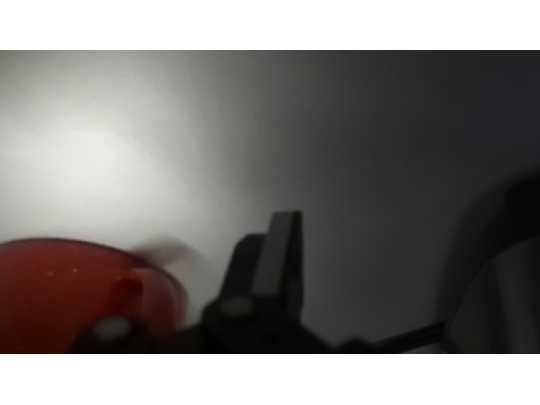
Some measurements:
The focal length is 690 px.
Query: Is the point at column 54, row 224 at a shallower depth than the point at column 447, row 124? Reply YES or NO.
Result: NO
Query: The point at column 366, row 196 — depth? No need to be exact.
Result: 20 cm
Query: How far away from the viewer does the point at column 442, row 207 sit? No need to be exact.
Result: 20 cm
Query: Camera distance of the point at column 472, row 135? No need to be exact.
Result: 17 cm
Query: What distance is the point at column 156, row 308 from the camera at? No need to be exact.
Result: 23 cm
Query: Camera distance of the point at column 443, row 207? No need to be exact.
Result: 20 cm
